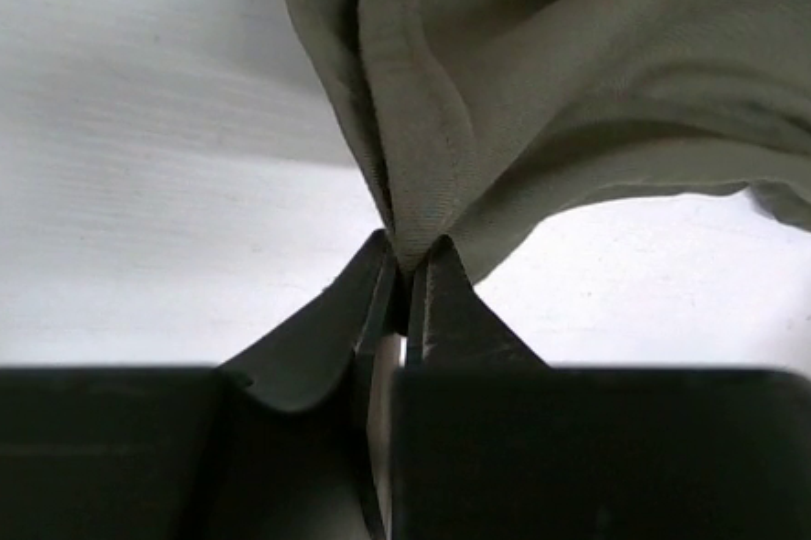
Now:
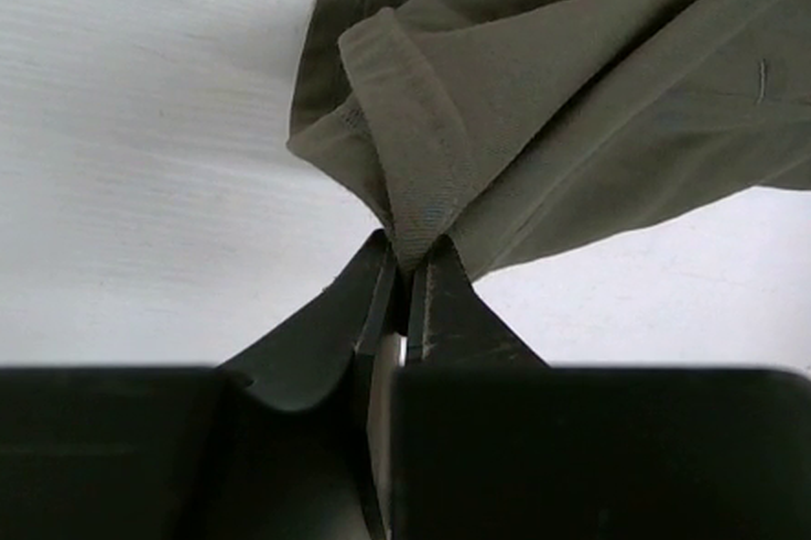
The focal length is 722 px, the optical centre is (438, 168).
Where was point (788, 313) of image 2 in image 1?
[798, 266]
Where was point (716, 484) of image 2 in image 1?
on the gripper
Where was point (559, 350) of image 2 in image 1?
[575, 306]
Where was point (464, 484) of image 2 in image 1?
on the gripper
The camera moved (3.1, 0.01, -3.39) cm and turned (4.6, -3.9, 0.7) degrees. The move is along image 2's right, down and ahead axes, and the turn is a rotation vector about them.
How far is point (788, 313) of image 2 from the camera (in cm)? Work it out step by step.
Match in image 1: (798, 266)
Lens distortion: small
Corrected for the turn = (798, 266) rotated by (-4.6, 3.9, -0.7) degrees = (869, 326)
Parallax in x = 869 - 788 = 81 px
Pixels from centre = 869 - 438 = 431 px
Depth = (focal length * move right - pixels from centre * move ahead) / parallax = (722 * 3.1 - 431 * (-3.39)) / 81 = (2238.2 - (-1461.09)) / 81 = 3699.29 / 81 = 45.7 cm
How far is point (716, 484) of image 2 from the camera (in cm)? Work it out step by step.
Match in image 1: it moves with the camera, so can't triangulate
Depth by eye ~ 3.0 cm
